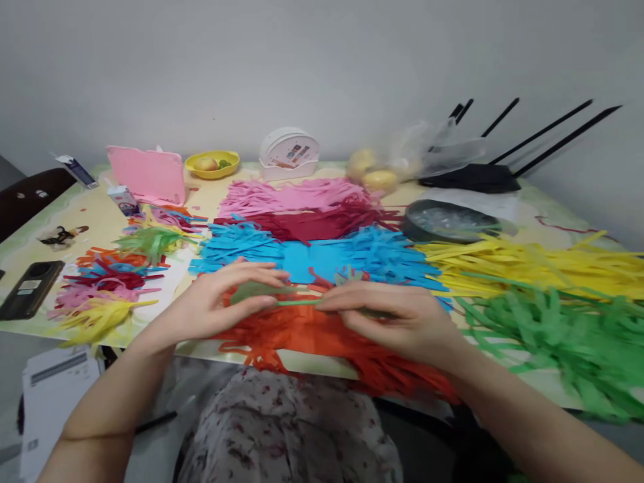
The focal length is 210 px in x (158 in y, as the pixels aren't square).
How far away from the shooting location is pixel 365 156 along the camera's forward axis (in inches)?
27.72

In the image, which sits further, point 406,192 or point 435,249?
point 406,192

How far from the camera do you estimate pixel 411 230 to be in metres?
0.606

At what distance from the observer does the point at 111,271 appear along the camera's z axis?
29.8 cm

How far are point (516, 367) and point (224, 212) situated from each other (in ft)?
2.107

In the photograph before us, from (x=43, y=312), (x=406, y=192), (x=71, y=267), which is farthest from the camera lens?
(x=406, y=192)

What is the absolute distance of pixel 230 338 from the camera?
32.8cm

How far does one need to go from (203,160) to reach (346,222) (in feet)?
1.661

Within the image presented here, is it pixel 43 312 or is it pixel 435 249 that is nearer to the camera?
pixel 43 312

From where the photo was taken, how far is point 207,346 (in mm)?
309

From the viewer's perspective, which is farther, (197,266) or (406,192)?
(406,192)

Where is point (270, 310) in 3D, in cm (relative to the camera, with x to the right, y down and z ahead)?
(-8.5, 16.2, 37.0)

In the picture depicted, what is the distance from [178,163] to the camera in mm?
442

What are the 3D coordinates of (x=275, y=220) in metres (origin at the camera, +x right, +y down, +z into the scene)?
(-0.115, -0.072, 0.556)

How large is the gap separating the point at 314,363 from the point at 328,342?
4.6 cm

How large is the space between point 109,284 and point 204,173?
53.3 centimetres

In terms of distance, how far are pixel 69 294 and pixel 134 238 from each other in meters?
0.198

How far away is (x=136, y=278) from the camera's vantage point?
32.3cm

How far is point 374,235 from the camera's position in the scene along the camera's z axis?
520 millimetres

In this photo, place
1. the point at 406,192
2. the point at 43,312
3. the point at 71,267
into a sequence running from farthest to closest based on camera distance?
1. the point at 406,192
2. the point at 71,267
3. the point at 43,312

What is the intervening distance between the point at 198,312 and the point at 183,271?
0.287 metres

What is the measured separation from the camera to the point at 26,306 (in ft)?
0.738

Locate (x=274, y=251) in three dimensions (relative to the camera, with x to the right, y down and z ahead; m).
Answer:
(-0.099, 0.030, 0.463)
